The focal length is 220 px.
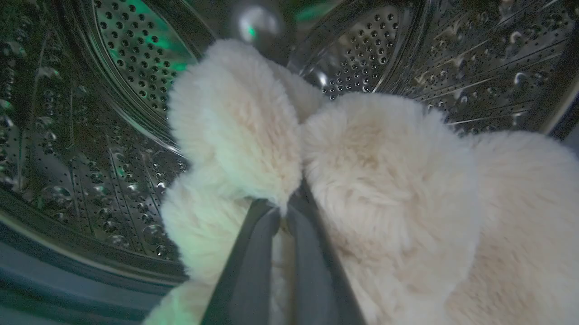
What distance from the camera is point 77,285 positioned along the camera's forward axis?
0.125 metres

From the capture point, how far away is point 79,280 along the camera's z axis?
4.99 inches

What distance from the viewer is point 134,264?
0.514 ft

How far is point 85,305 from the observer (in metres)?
0.123

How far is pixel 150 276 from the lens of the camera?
0.518 feet

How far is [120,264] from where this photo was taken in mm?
150

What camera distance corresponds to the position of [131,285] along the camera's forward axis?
0.479ft

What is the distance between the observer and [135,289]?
14.6 cm
